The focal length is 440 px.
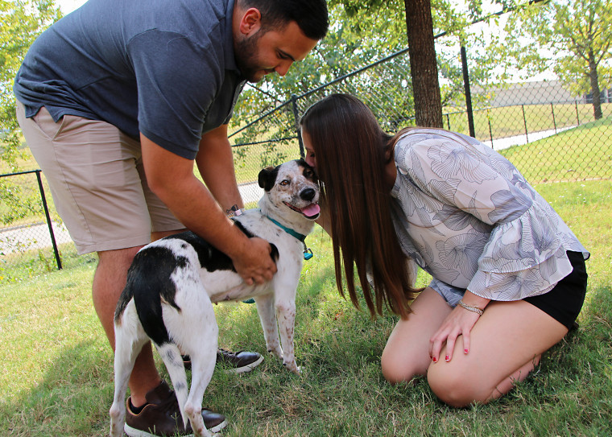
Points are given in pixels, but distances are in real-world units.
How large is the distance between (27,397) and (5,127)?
1014 centimetres

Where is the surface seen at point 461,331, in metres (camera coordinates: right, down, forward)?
(0.76, 0.55, 2.15)

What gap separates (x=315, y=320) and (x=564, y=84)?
10784mm

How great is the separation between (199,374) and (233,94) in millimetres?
1421

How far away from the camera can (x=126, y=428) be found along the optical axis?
2166mm

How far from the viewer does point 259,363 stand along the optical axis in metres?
2.77

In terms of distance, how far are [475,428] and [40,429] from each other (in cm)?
214

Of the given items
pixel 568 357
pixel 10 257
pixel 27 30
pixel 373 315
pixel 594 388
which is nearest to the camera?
pixel 594 388

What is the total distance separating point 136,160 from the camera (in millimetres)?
2359

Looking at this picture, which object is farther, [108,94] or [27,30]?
[27,30]

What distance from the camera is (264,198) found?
2793mm

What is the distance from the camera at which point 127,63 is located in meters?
1.89

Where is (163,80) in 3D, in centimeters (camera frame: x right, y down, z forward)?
(-55, -54, 169)

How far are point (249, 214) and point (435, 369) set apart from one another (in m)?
1.39

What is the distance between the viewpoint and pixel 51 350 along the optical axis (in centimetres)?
341

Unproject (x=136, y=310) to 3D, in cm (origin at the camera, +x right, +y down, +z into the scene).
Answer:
(-74, 40, 192)

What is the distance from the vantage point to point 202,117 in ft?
6.12

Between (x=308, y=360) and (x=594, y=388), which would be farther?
(x=308, y=360)

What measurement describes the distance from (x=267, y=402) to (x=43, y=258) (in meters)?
7.18

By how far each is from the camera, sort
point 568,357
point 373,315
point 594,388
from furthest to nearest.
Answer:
point 373,315 > point 568,357 > point 594,388

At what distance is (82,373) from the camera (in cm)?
293

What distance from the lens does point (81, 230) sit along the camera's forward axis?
2076mm

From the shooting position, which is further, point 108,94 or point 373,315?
point 373,315
